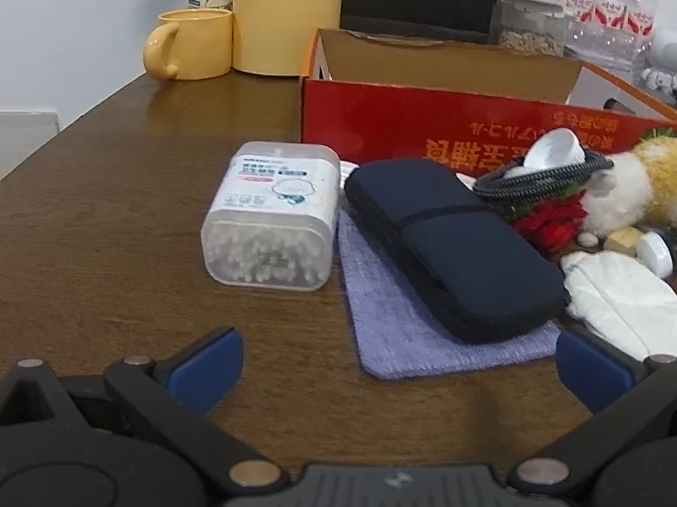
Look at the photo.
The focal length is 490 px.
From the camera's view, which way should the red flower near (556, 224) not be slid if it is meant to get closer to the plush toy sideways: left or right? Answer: Left.
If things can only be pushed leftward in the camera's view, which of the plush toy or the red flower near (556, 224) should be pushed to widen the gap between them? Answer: The red flower.
